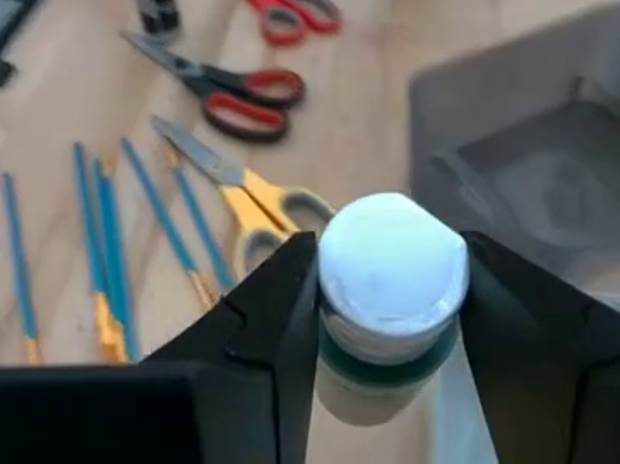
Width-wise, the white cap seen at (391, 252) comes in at 26 millimetres.
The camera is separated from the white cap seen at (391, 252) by 98 millimetres.
